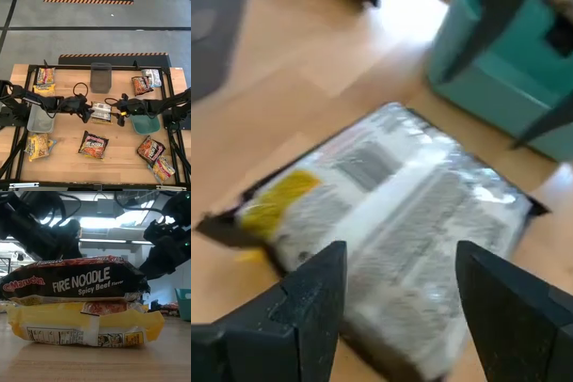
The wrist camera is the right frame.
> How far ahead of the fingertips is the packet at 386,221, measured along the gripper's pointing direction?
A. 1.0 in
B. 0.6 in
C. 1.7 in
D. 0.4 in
C
